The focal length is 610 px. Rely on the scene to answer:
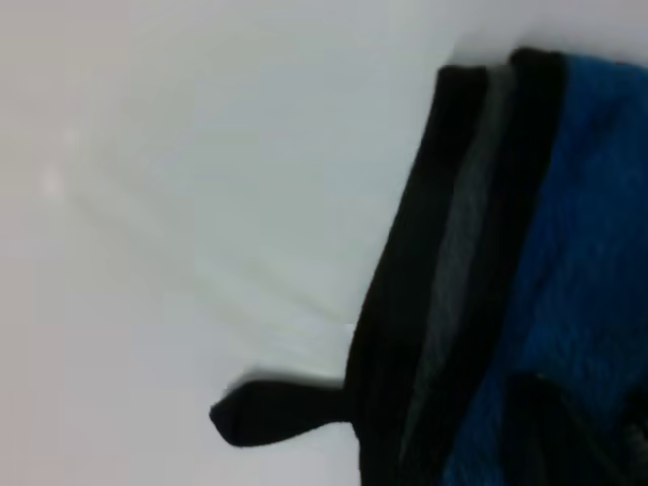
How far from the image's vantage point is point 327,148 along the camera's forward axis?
0.136 meters

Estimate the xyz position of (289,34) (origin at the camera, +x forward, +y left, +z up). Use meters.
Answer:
(0.133, 0.006, 0.046)

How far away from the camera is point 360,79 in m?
0.131

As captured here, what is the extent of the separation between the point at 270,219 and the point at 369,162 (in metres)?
0.027

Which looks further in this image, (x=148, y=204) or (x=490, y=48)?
(x=148, y=204)

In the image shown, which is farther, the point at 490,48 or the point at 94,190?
the point at 94,190

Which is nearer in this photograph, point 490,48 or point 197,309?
point 490,48

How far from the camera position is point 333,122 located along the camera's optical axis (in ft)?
0.442

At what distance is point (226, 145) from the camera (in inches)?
5.57

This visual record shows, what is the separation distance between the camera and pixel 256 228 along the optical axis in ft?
0.475

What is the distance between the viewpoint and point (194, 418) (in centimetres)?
16.1

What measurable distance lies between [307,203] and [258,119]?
0.022 meters

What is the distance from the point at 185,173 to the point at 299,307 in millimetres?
42

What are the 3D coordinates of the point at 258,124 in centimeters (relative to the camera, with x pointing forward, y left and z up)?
(13.9, 1.3, 2.8)

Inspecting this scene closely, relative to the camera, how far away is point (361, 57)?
13.0cm

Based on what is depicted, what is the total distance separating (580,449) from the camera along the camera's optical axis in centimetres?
9.6

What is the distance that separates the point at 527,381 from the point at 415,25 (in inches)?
2.92

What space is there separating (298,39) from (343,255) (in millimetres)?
48

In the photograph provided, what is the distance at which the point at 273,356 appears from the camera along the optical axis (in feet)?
0.499

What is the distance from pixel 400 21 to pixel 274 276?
0.063 metres

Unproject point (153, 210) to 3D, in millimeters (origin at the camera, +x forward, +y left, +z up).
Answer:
(150, 40, 9)
